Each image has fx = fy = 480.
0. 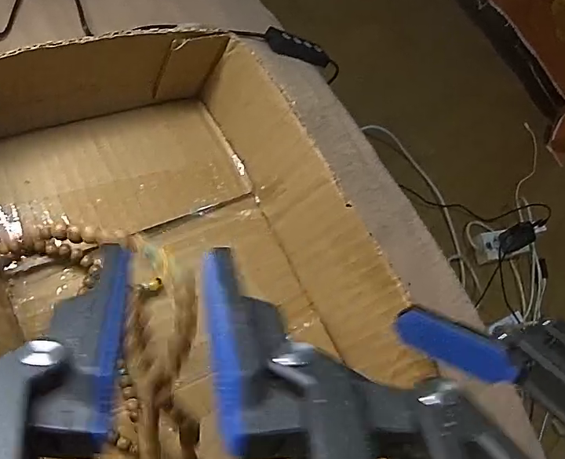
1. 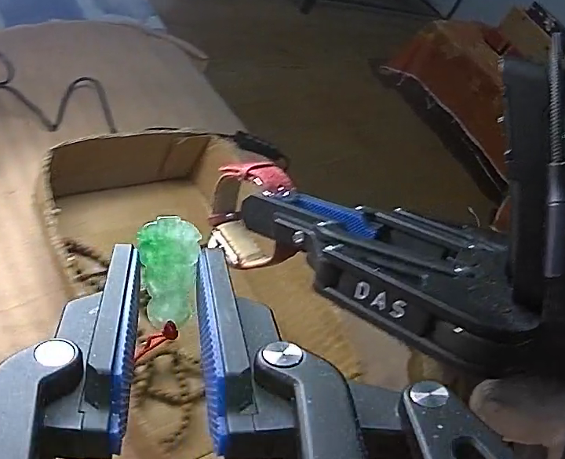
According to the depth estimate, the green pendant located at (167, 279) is 11.8 cm from the camera.
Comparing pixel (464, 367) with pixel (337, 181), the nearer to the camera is pixel (464, 367).
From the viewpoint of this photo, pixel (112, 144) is 36.4 cm away.
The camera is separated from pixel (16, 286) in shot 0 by 20.5 cm.
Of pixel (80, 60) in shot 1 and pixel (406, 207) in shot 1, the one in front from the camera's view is pixel (80, 60) in shot 1.
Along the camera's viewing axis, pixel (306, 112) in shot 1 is 131.7 cm out.
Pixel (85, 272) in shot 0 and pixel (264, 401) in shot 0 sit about 17.6 cm from each other.
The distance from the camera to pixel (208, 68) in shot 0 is 28.2 cm.
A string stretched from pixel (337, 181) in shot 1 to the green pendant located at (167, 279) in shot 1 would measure 108.8 cm.
